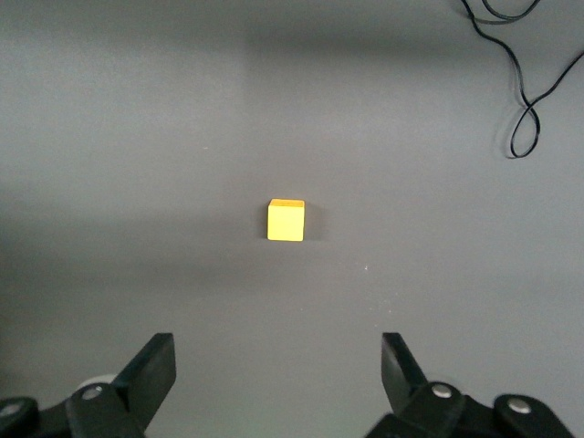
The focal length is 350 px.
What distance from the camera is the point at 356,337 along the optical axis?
1.970ft

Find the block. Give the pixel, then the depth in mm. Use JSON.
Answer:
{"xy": [286, 220], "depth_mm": 497}

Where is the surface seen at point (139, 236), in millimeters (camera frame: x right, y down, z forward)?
(-248, 26, 563)

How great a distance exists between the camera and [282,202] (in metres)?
0.529

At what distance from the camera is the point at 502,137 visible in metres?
0.517

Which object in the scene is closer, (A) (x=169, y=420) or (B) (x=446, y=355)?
(B) (x=446, y=355)

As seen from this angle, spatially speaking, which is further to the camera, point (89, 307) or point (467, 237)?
point (89, 307)

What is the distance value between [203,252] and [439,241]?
377mm

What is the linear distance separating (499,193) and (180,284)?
1.724 ft

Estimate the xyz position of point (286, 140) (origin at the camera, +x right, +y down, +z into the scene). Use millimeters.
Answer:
(-12, -118, 523)

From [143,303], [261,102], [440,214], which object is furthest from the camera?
[143,303]

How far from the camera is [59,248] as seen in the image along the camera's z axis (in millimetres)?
569

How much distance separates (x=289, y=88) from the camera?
505 millimetres

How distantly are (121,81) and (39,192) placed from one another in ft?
0.726

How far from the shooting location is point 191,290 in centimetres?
58.4

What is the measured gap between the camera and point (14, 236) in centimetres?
56.6

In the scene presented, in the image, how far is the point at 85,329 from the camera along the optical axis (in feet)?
1.985

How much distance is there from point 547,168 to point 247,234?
468 millimetres
